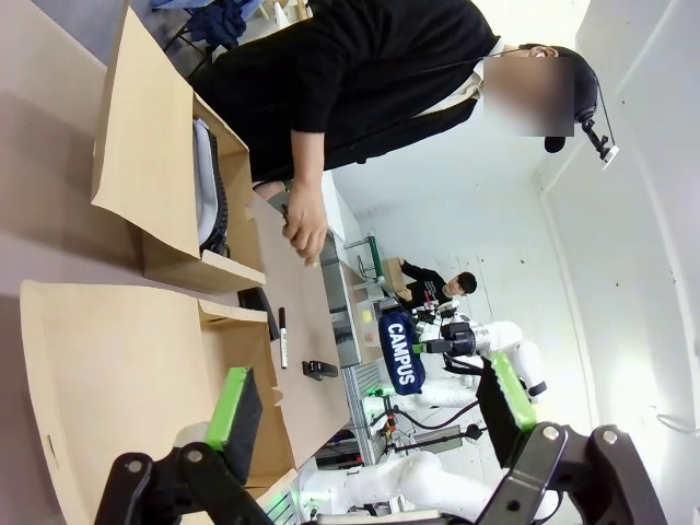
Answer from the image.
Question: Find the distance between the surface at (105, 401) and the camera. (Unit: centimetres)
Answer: approximately 23.5 cm

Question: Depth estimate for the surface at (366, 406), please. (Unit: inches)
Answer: approximately 78.7 in

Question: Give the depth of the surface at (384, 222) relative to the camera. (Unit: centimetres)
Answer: approximately 355.2 cm

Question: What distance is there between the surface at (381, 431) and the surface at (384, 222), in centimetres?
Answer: approximately 193.1 cm

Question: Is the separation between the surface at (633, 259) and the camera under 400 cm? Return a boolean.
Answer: true

